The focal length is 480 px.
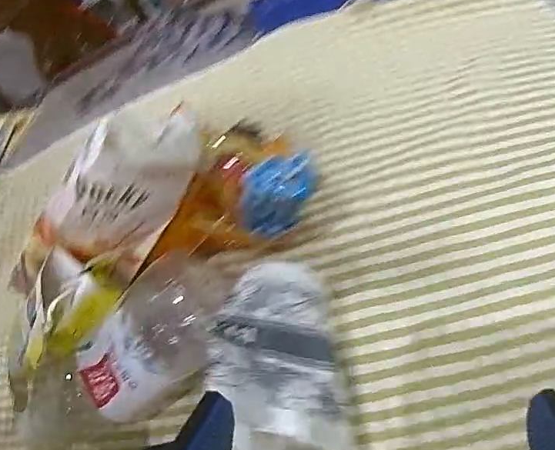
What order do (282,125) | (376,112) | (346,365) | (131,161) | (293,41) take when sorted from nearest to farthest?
(131,161)
(346,365)
(376,112)
(282,125)
(293,41)

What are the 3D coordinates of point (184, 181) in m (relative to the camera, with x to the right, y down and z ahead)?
(-0.045, -0.021, 0.223)

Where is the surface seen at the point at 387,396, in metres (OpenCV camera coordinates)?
(0.049, 0.079, 0.205)

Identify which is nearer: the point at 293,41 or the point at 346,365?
the point at 346,365

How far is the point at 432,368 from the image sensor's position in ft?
0.67

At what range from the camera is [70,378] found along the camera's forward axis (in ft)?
0.76

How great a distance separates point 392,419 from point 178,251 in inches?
5.35

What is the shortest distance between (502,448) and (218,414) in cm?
13.4

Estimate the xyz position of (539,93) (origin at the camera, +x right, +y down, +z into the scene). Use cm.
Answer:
(16.9, -9.3, 27.2)

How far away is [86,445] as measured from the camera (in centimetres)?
26.2

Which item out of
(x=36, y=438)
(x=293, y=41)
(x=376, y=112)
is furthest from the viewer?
(x=293, y=41)

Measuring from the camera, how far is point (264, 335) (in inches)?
7.85

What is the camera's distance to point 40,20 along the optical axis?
825mm

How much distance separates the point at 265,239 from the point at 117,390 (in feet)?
0.37

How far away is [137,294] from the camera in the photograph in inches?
9.21

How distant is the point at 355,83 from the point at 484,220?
0.527 ft

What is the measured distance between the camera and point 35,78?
0.87m

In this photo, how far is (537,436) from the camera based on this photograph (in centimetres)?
9.1

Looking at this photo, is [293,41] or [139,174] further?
[293,41]

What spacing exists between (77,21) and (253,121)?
0.77 metres

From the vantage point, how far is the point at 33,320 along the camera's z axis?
215 mm

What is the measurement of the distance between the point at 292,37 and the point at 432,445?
0.36m

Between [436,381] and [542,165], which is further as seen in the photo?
[542,165]
